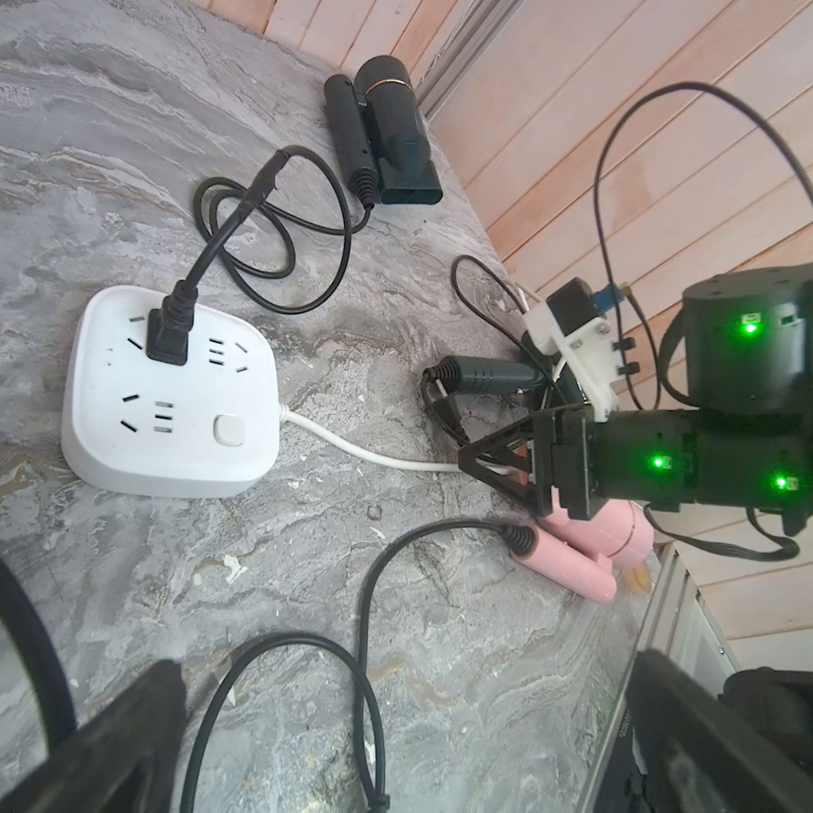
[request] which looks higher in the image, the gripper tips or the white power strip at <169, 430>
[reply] the white power strip at <169, 430>
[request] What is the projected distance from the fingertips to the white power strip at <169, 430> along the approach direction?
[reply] approx. 12.7 cm
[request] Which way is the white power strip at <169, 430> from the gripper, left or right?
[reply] left
